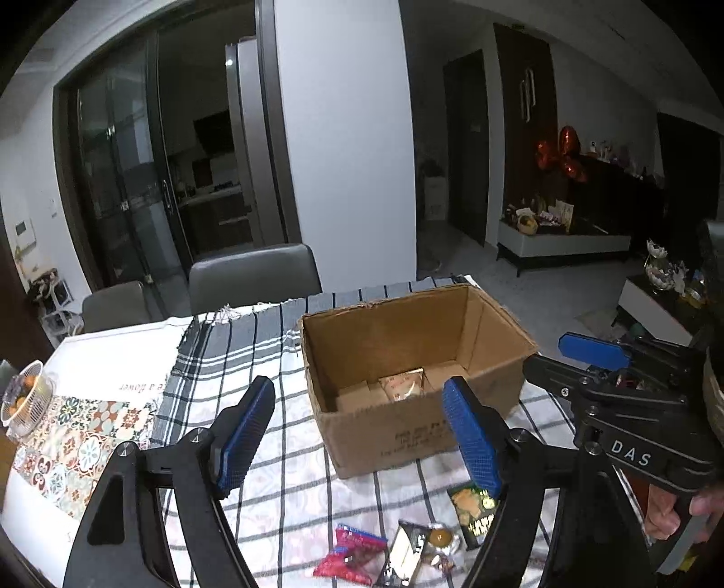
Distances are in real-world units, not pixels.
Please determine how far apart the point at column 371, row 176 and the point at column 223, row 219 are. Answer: A string stretched from the point at column 371, row 176 to the point at column 223, row 219 would measure 2.52 m.
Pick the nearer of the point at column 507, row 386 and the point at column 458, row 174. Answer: Of the two, the point at column 507, row 386 and the point at column 458, row 174, the one nearest the camera is the point at column 507, row 386.
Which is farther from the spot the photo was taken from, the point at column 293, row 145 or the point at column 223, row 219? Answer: Of the point at column 293, row 145 and the point at column 223, row 219, the one with the larger depth is the point at column 223, row 219.
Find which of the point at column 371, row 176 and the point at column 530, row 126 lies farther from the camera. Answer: Of the point at column 371, row 176 and the point at column 530, row 126, the one sitting further away is the point at column 530, row 126.
